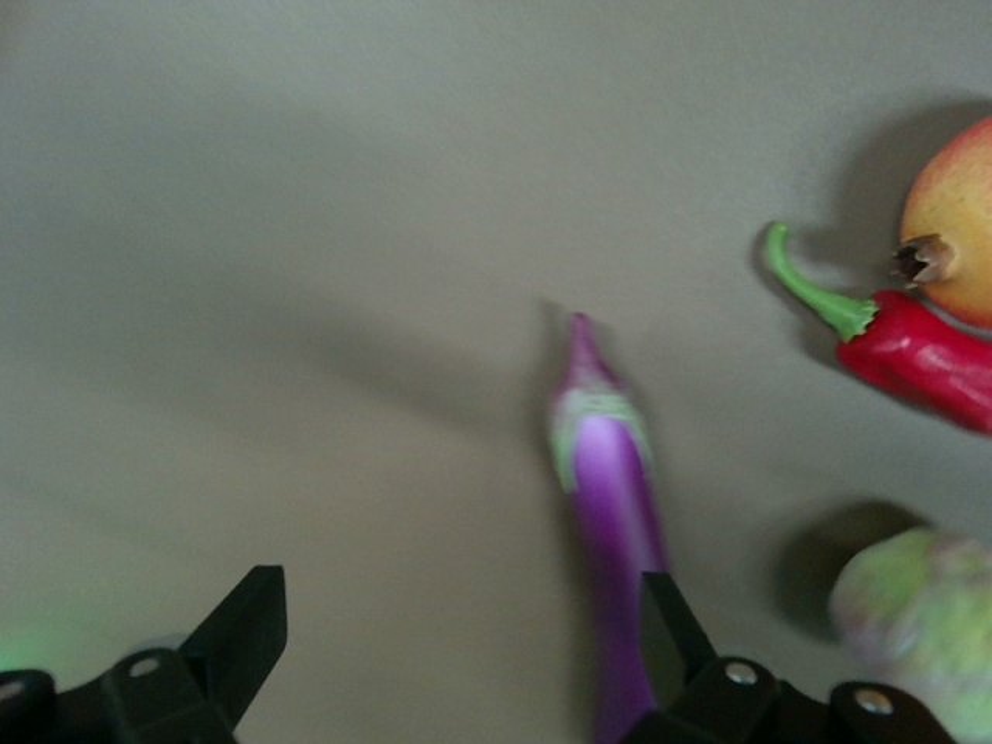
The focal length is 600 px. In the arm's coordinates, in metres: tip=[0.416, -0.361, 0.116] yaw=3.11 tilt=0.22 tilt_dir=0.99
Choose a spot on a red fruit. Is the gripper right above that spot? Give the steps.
Red fruit: at (961, 227)
Where the gripper would land: (508, 442)
Gap right in the image ≈ 0.149 m
Gap up in the image ≈ 0.097 m
Image right, in the arm's axes = (cos(yaw), sin(yaw)) = (cos(3.11), sin(3.11)) = (-1.000, 0.032)
Image up, in the arm's axes = (-sin(yaw), cos(yaw)) = (-0.032, -1.000)
Move = gap right * image right + gap up * image up = 0.149 * (-1.000, 0.032) + 0.097 * (-0.032, -1.000) = (-0.152, -0.092) m
Target = tip + move = (0.416, -0.361) + (-0.152, -0.092) = (0.264, -0.453) m
Length of the move = sqrt((-0.152)^2 + (-0.092)^2) = 0.178 m
Lined up (within 0.02 m)? 0.178 >= 0.02, so no
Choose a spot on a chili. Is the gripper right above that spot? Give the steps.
Chili: at (913, 352)
Where the gripper would land: (508, 442)
Gap right in the image ≈ 0.150 m
Gap up in the image ≈ 0.053 m
Image right, in the arm's axes = (cos(yaw), sin(yaw)) = (cos(3.11), sin(3.11)) = (-1.000, 0.032)
Image up, in the arm's axes = (-sin(yaw), cos(yaw)) = (-0.032, -1.000)
Move = gap right * image right + gap up * image up = 0.150 * (-1.000, 0.032) + 0.053 * (-0.032, -1.000) = (-0.152, -0.048) m
Target = tip + move = (0.416, -0.361) + (-0.152, -0.048) = (0.264, -0.409) m
Length of the move = sqrt((-0.152)^2 + (-0.048)^2) = 0.159 m
Lined up (within 0.02 m)? 0.159 >= 0.02, so no
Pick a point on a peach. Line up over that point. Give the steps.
Peach: at (916, 622)
Where the gripper would land: (508, 442)
Gap right in the image ≈ 0.154 m
Gap up in the image ≈ -0.042 m
Image right, in the arm's axes = (cos(yaw), sin(yaw)) = (cos(3.11), sin(3.11)) = (-1.000, 0.032)
Image up, in the arm's axes = (-sin(yaw), cos(yaw)) = (-0.032, -1.000)
Move = gap right * image right + gap up * image up = 0.154 * (-1.000, 0.032) + (-0.042) * (-0.032, -1.000) = (-0.153, 0.047) m
Target = tip + move = (0.416, -0.361) + (-0.153, 0.047) = (0.263, -0.314) m
Length of the move = sqrt((-0.153)^2 + 0.047^2) = 0.160 m
Already lined up (within 0.02 m)? 0.160 >= 0.02, so no
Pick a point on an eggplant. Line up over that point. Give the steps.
Eggplant: at (616, 527)
Where the gripper would land: (508, 442)
Gap right in the image ≈ 0.048 m
Gap up in the image ≈ -0.020 m
Image right, in the arm's axes = (cos(yaw), sin(yaw)) = (cos(3.11), sin(3.11)) = (-1.000, 0.032)
Image up, in the arm's axes = (-sin(yaw), cos(yaw)) = (-0.032, -1.000)
Move = gap right * image right + gap up * image up = 0.048 * (-1.000, 0.032) + (-0.020) * (-0.032, -1.000) = (-0.047, 0.022) m
Target = tip + move = (0.416, -0.361) + (-0.047, 0.022) = (0.369, -0.339) m
Length of the move = sqrt((-0.047)^2 + 0.022^2) = 0.052 m
Already lined up (within 0.02 m)? 0.052 >= 0.02, so no
